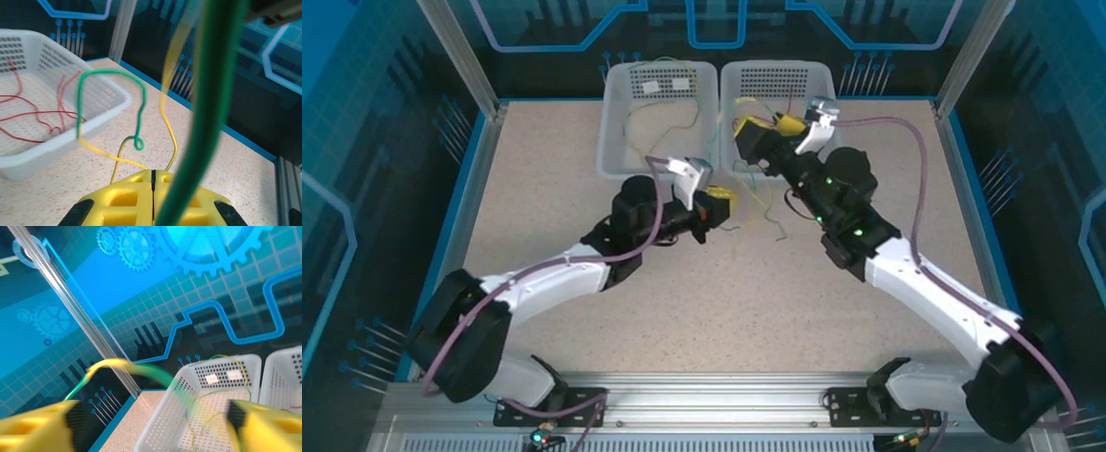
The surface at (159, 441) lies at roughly 48.5 centimeters from the camera.
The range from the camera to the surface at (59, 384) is 70.1 centimeters.
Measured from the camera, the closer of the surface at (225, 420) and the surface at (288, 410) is the surface at (288, 410).
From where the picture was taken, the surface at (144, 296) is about 59.9 centimeters away.
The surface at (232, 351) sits 54.5 centimeters from the camera.
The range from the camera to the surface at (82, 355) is 78.7 centimeters.
